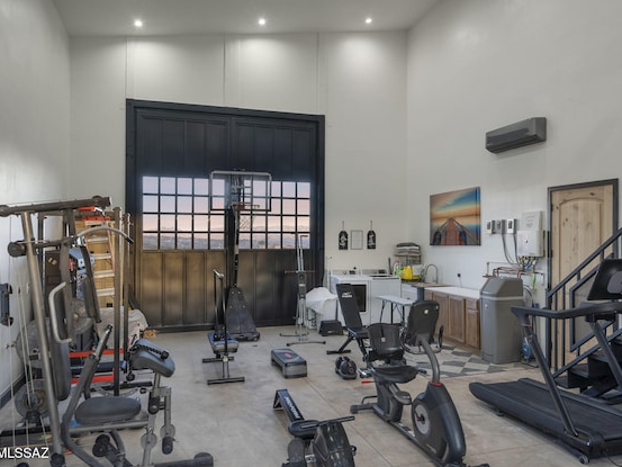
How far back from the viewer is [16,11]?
487 cm

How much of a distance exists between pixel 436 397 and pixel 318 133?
254 inches

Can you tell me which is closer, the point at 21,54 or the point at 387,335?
the point at 387,335

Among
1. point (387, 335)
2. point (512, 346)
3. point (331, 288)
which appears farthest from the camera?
point (331, 288)

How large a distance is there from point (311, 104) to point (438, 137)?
8.24 feet

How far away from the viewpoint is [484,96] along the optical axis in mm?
7044

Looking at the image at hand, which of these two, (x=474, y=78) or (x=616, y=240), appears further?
(x=474, y=78)

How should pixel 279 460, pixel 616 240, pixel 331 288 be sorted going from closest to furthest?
pixel 279 460 < pixel 616 240 < pixel 331 288

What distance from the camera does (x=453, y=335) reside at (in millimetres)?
6870

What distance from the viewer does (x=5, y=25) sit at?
14.9 feet

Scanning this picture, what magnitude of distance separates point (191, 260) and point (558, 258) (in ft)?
19.0

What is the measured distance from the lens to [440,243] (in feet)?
26.4

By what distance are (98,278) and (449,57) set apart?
6747mm

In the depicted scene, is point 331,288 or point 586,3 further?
point 331,288

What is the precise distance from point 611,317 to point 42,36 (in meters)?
7.22

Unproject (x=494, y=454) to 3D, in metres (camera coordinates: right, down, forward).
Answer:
(1.40, 1.68, 3.43)

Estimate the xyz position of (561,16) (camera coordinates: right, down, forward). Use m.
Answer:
(3.21, -2.78, 5.75)

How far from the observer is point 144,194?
7912 millimetres

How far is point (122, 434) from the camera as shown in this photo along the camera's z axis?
3.74 m

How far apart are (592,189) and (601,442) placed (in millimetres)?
3159

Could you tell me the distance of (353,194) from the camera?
8.95 m

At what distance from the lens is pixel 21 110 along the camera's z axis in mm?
4988

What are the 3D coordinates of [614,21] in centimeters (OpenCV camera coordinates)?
(341, -238, 505)
